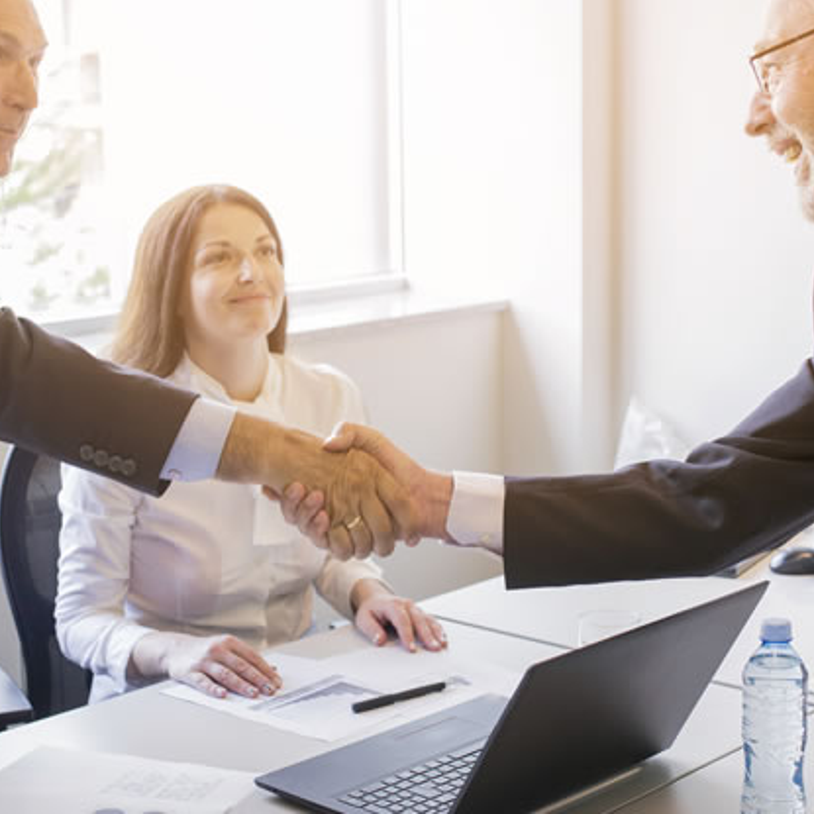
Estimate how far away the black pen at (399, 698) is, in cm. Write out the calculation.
Opposite edges: (351, 709), (447, 683)
Physical size across the view: about 12.6 cm
Size in pixels = sqrt((447 - 351)^2 + (709 - 683)^2) = 99 px
Focal length: about 1490 px
Depth = focal length * physical size / size in pixels = 1490 * 12.6 / 99 = 189.6 cm
